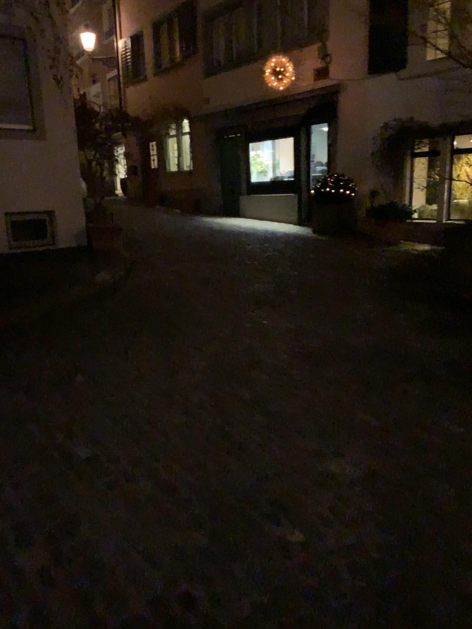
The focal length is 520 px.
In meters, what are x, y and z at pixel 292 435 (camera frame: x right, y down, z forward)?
(0.30, 0.67, 2.75)

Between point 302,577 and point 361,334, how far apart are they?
287 cm

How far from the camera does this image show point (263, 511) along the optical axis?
6.93 feet

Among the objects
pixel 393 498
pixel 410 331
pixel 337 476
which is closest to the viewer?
pixel 393 498

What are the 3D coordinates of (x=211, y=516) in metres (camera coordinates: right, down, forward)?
(-0.09, 0.83, 2.08)

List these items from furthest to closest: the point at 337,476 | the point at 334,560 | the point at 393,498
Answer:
the point at 337,476 → the point at 393,498 → the point at 334,560

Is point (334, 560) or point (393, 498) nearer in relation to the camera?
point (334, 560)

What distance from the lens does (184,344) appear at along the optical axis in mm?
4195

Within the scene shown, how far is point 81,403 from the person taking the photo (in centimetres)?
314

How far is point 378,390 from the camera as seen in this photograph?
10.8 feet

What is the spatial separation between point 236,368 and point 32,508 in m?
1.78

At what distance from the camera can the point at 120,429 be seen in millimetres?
2807

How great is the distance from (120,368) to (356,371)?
1.65m

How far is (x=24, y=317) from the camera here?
488 cm

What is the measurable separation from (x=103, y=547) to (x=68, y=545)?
0.13m

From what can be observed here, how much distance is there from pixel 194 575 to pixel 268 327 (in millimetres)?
2972

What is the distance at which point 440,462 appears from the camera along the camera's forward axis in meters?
2.50

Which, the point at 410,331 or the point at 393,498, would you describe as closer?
the point at 393,498

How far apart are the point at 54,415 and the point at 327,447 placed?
1.54 m

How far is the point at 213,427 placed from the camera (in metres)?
2.83

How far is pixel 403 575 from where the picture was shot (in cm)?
178

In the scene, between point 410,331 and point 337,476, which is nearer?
point 337,476

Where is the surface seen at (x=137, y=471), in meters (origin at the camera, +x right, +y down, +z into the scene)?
(-0.45, 0.76, 2.41)
